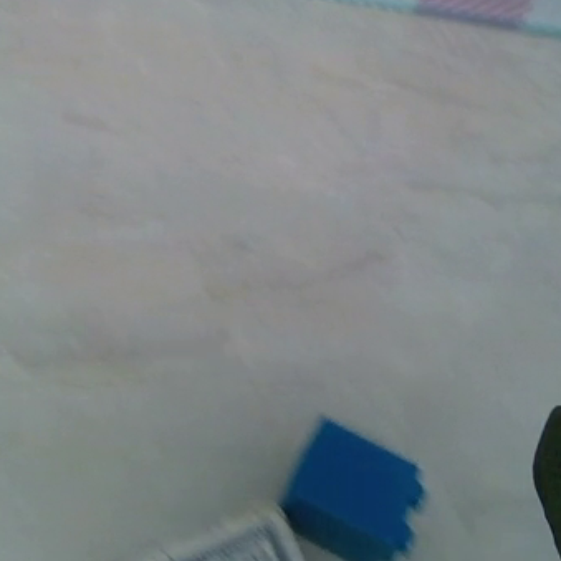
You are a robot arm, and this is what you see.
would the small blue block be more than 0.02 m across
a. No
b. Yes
b

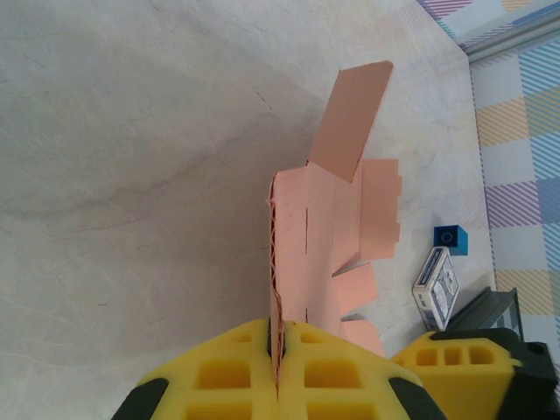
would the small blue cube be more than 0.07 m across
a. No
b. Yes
a

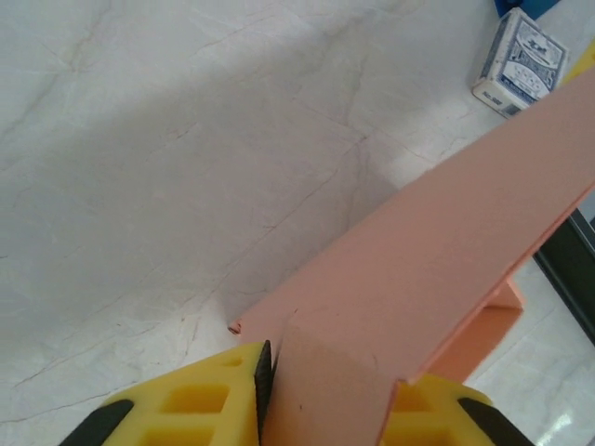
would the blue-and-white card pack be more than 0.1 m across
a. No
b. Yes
a

